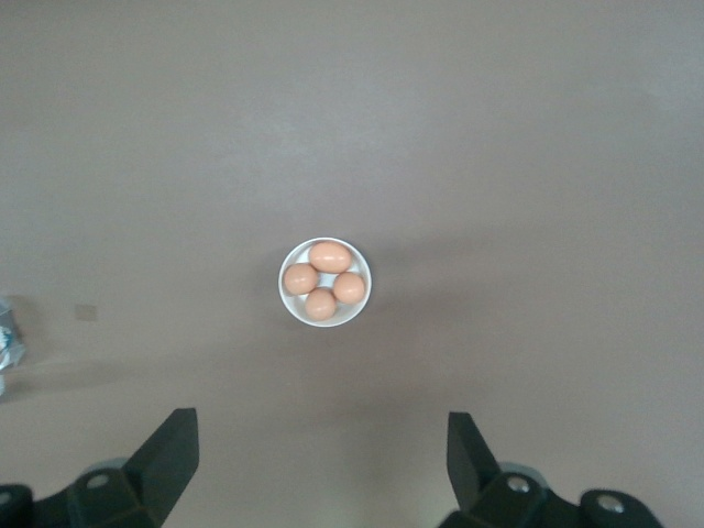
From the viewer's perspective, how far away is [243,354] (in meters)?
0.615

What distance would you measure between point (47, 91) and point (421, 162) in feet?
1.626

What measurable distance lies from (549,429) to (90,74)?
2.689ft

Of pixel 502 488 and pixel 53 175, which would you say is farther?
pixel 53 175

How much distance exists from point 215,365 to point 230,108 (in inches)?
14.14

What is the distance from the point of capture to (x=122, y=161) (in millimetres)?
563

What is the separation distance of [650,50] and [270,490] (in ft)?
2.719

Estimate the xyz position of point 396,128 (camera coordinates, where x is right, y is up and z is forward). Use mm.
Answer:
(56, 184, 568)

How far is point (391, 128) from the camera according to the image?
56.8 centimetres

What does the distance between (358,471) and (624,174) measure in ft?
1.914

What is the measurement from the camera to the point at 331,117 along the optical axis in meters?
0.563

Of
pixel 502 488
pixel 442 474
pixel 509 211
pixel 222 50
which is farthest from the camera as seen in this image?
pixel 442 474

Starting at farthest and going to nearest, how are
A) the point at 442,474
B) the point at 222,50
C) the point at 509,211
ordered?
the point at 442,474
the point at 509,211
the point at 222,50

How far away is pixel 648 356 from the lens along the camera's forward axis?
63.7 centimetres

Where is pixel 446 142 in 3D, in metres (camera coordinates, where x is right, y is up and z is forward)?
(0.123, 0.166, 0.573)

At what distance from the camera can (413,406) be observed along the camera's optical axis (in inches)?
25.13

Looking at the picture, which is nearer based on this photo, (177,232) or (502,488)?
(502,488)

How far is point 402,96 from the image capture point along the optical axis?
1.840 feet

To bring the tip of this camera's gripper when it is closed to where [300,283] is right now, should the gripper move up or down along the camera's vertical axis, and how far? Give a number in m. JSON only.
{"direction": "up", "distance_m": 0.037}

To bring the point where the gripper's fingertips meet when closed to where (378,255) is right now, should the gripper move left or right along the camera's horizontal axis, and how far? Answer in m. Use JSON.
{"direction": "right", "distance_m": 0.045}

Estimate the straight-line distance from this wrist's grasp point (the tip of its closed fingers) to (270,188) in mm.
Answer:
455

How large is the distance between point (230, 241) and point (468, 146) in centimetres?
34.9

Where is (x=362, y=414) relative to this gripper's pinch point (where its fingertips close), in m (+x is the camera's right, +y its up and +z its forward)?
(0.022, -0.163, 0.474)

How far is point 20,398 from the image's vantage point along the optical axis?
24.19 inches

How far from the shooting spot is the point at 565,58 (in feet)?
1.836

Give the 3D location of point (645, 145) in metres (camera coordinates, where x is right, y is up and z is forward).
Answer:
(0.402, 0.166, 0.583)
